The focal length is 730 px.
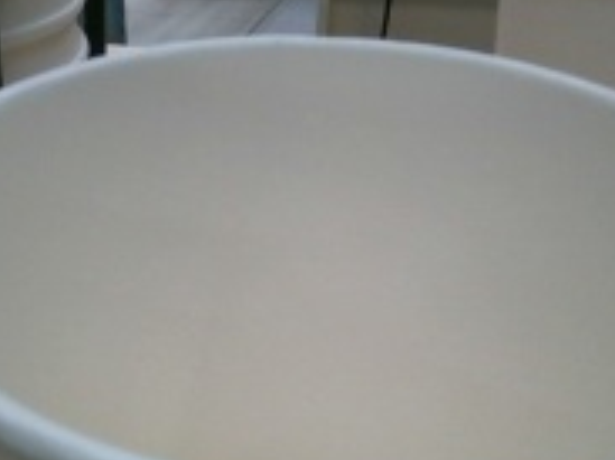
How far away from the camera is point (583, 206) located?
9.8 cm

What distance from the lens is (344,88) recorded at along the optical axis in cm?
9.9

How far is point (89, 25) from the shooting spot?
193mm

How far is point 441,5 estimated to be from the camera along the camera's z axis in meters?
1.534

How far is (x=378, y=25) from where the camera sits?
61.70 inches

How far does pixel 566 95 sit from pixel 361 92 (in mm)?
25

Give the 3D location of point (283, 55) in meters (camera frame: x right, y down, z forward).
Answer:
(-0.003, -0.023, 0.096)

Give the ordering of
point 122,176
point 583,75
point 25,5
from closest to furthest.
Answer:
1. point 122,176
2. point 25,5
3. point 583,75

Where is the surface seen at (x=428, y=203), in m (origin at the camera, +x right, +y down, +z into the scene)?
(0.017, -0.004, 0.110)

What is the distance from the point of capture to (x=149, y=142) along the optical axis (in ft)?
0.317

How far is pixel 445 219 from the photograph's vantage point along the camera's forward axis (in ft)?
0.367

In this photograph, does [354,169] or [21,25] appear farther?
[21,25]

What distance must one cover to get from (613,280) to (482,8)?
1.534m

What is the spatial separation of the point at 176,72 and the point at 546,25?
4.69 inches

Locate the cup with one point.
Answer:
[337, 357]

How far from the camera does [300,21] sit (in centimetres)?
292.3

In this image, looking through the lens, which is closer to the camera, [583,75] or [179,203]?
[179,203]

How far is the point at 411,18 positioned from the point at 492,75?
152.4 centimetres
